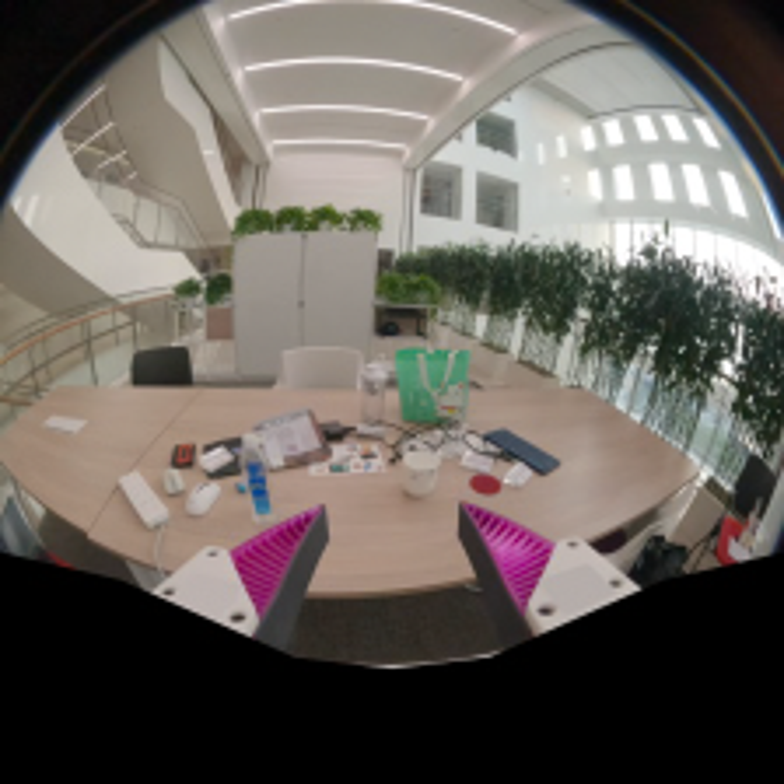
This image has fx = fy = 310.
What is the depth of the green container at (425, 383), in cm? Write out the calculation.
True size ≈ 23.7 cm
Edges: (400, 386), (467, 386)
Size in the image = 467 − 400 = 67 px
Depth = focal length × true size / size in the image = 310 × 23.7 / 67 = 109.7 cm
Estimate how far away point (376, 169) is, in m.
6.95
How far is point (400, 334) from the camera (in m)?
3.78
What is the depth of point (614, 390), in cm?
234.7
